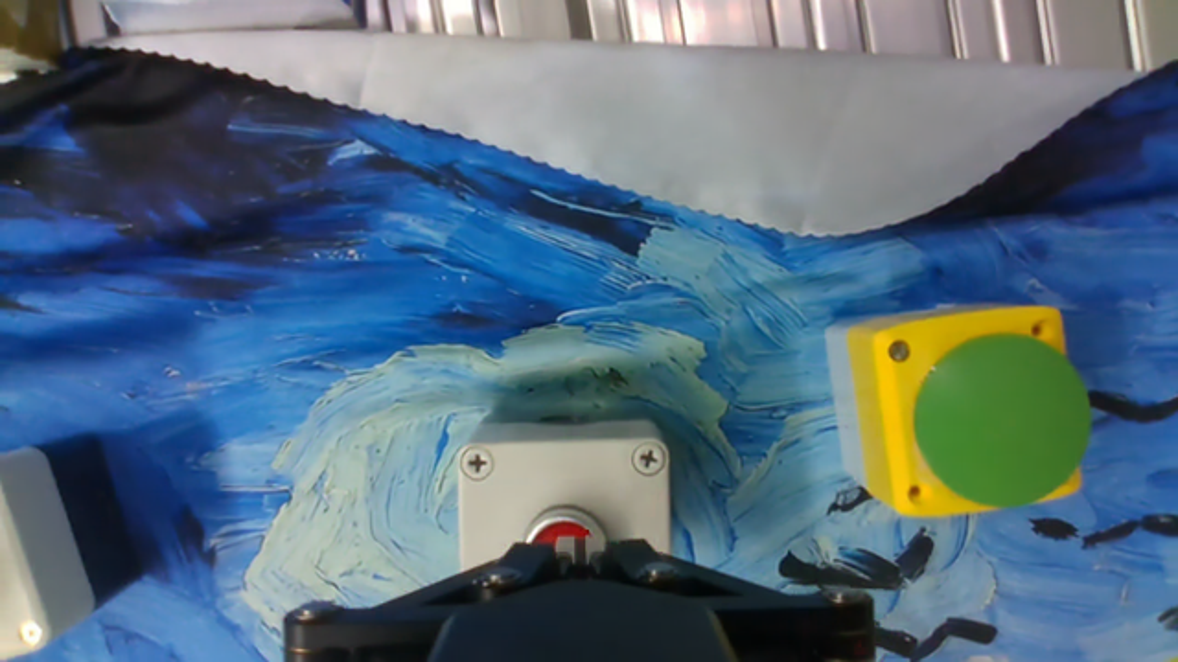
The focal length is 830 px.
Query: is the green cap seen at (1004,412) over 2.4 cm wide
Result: yep
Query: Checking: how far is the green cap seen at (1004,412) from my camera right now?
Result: 286 mm
